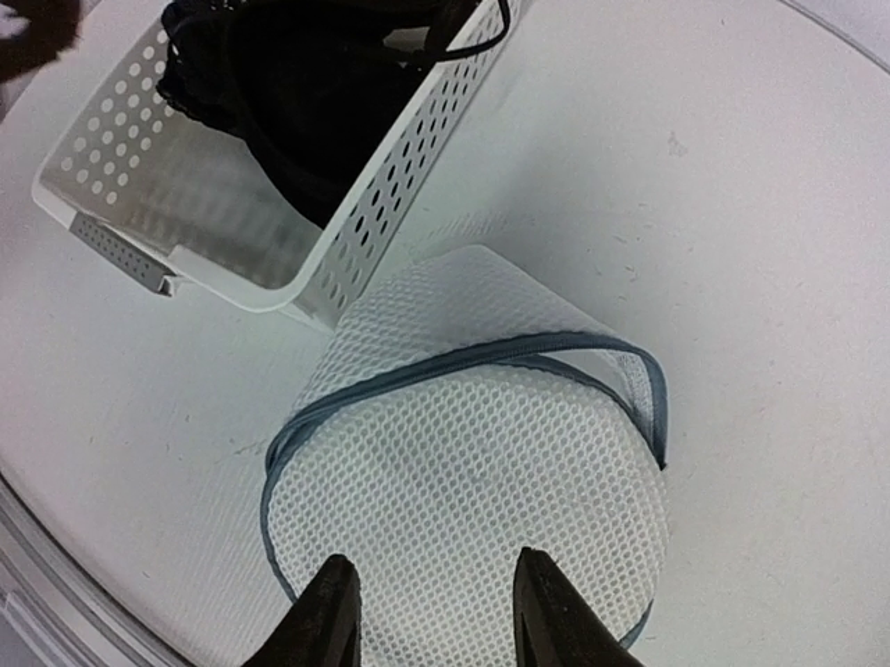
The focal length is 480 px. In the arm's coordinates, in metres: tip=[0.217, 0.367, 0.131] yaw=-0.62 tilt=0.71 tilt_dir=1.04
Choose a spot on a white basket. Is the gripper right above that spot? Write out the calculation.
White basket: pixel (189, 204)
Spot straight below the gripper: (454, 524)
Error right in the picture ≈ -0.173 m
Error up in the picture ≈ 0.182 m
Picture right, in the arm's axes = (cos(yaw), sin(yaw)) = (cos(-0.62), sin(-0.62)) = (0.814, -0.581)
Picture up, in the arm's axes = (-sin(yaw), cos(yaw)) = (0.581, 0.814)
Move = error right * picture right + error up * picture up = -0.173 * (0.814, -0.581) + 0.182 * (0.581, 0.814) = (-0.035, 0.249) m
Target = tip + move = (0.217, 0.367) + (-0.035, 0.249) = (0.182, 0.616) m
Distance to move = sqrt((-0.035)^2 + 0.249^2) = 0.251 m
Lined up (within 0.02 m)? 0.251 >= 0.02, so no
